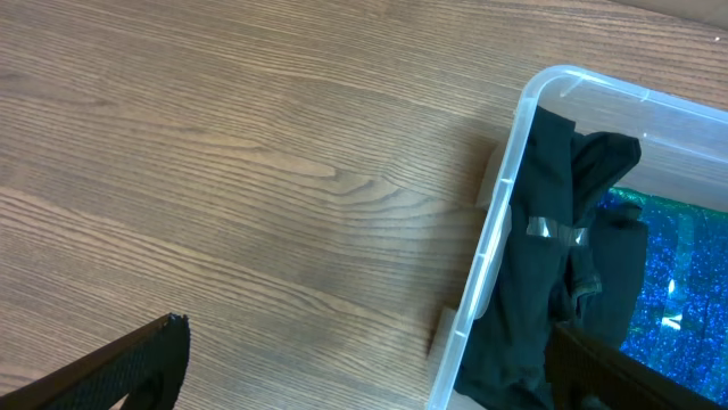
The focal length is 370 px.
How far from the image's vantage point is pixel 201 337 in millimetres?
369

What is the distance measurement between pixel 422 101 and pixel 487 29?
0.351ft

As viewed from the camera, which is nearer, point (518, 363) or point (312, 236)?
point (518, 363)

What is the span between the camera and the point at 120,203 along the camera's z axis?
1.267 feet

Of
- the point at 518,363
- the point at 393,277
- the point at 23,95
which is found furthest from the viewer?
the point at 23,95

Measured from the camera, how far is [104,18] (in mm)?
409

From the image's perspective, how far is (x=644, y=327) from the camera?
0.963 ft

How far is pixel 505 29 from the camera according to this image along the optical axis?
39.2cm

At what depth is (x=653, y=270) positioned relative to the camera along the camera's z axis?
29.7 cm

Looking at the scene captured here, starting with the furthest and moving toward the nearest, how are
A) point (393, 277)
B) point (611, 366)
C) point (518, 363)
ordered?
point (393, 277)
point (518, 363)
point (611, 366)

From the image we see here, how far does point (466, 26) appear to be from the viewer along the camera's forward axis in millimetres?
394

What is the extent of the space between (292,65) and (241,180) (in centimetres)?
13.5

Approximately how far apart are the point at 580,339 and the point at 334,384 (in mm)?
324

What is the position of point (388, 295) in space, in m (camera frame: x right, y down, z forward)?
(0.023, 0.088, 0.367)

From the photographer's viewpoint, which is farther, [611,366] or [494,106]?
[494,106]

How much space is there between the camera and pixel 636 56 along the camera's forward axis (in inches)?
15.16

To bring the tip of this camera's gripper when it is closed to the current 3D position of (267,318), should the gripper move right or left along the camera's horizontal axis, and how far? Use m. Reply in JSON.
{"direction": "left", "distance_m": 0.097}

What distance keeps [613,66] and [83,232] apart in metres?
0.584

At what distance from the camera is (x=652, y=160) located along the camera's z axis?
0.300 metres

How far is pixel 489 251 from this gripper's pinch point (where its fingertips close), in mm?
161

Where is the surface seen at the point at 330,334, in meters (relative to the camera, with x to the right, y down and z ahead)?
(-0.035, 0.126, 0.365)

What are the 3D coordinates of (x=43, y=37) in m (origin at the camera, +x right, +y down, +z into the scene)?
(-0.359, -0.189, 0.409)

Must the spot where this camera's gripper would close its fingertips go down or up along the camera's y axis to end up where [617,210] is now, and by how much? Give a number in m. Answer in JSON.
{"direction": "up", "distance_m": 0.031}

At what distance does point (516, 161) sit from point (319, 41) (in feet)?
0.861

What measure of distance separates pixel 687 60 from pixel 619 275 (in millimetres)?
273

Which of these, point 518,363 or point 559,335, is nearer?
point 559,335

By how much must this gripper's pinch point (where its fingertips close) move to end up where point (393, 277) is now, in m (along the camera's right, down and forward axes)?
(0.029, 0.037, 0.274)
